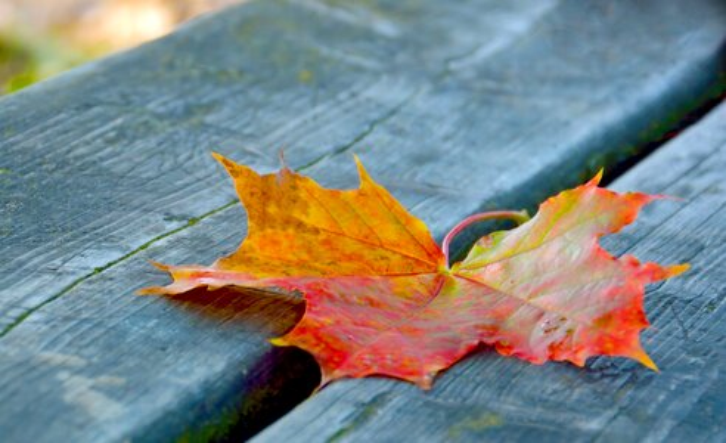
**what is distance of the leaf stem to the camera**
39 cm

